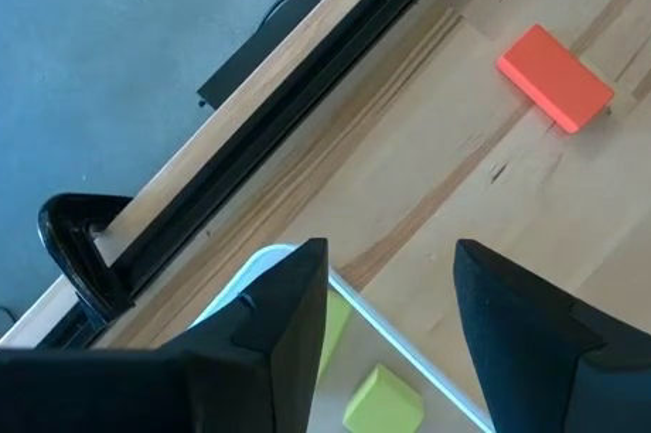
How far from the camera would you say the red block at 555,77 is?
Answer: 0.259 m.
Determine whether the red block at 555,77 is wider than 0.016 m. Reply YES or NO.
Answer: YES.
